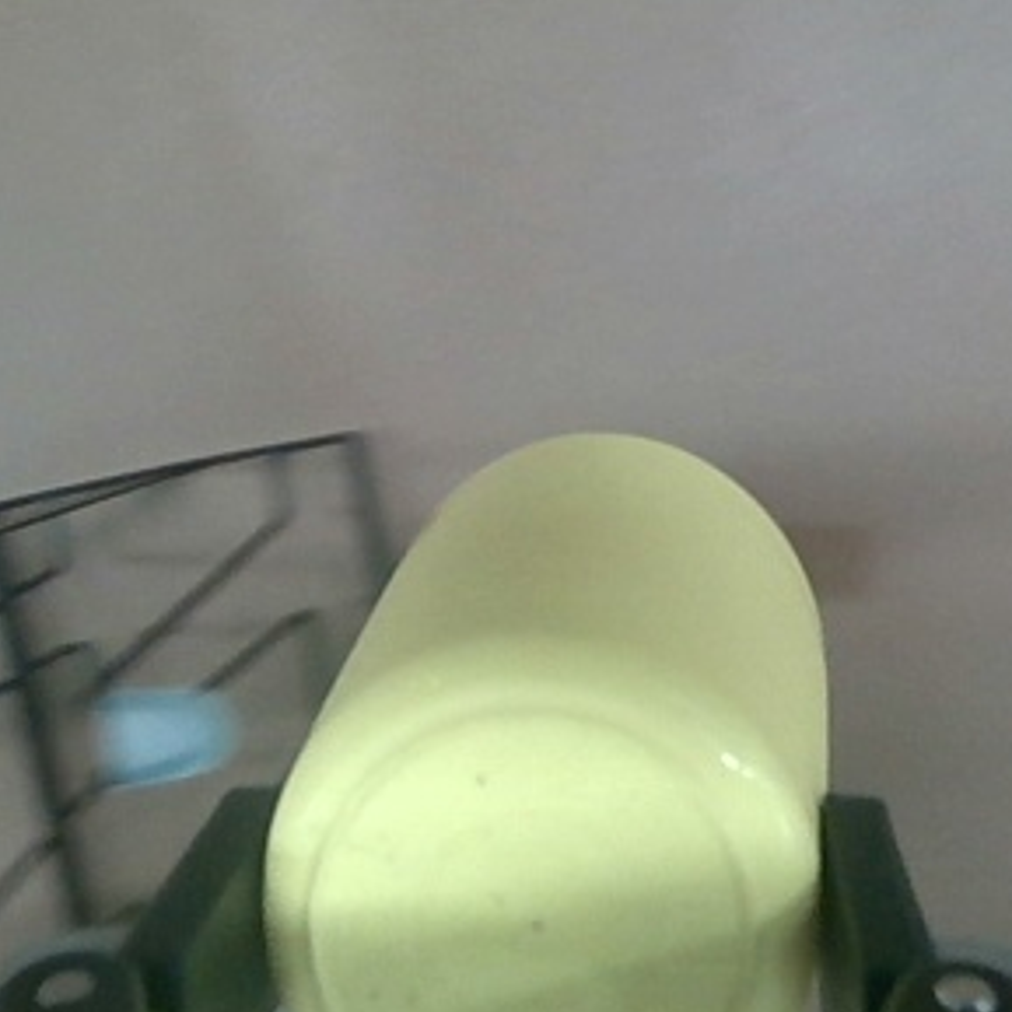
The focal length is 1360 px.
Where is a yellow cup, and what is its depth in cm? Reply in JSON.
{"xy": [541, 884], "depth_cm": 13.1}
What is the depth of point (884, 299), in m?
0.413
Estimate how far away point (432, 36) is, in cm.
42.3
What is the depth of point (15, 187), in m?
0.441
